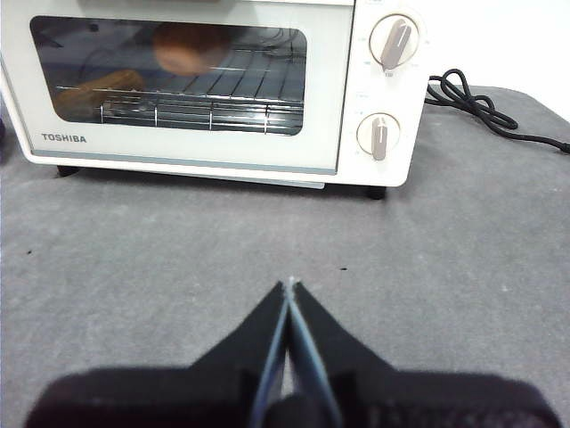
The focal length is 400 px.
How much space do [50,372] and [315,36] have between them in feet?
0.937

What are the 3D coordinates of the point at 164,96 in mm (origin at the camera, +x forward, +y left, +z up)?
(346, 110, 100)

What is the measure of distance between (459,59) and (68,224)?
69.5cm

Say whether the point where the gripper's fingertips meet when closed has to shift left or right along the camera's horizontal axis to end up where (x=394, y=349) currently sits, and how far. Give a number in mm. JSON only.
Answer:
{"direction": "right", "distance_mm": 66}

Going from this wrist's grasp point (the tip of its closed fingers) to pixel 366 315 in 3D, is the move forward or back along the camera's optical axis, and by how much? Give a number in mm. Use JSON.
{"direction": "forward", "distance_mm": 147}

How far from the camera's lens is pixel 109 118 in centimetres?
36.0

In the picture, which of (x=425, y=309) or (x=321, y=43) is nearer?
(x=425, y=309)

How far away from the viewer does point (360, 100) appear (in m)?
0.330

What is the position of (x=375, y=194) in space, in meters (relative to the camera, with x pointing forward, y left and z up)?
(0.404, -0.084, 0.018)

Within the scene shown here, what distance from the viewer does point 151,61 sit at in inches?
12.96

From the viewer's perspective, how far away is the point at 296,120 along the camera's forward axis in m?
0.348

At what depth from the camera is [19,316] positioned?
0.263 m

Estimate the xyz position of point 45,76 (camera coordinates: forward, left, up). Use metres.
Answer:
(0.342, 0.209, 0.116)

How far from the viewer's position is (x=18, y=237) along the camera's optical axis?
32.9 centimetres

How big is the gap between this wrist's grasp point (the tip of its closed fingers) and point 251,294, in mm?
163

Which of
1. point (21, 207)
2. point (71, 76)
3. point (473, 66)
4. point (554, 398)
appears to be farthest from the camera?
point (473, 66)

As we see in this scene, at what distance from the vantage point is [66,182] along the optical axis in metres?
0.402

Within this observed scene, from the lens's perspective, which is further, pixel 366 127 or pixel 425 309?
pixel 366 127

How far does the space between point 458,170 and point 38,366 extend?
1.436ft

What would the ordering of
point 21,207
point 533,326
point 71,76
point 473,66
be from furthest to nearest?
point 473,66 > point 21,207 > point 71,76 > point 533,326

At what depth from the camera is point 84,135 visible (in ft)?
1.212

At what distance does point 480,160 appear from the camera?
1.622 ft

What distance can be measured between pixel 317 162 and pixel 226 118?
0.090m

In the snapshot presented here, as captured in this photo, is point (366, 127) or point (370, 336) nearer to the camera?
point (370, 336)

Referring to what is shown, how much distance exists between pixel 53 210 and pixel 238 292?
0.197 metres

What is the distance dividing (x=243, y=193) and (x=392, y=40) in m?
0.195

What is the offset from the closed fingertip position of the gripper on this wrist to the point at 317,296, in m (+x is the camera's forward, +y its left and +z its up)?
(0.160, -0.019, -0.035)
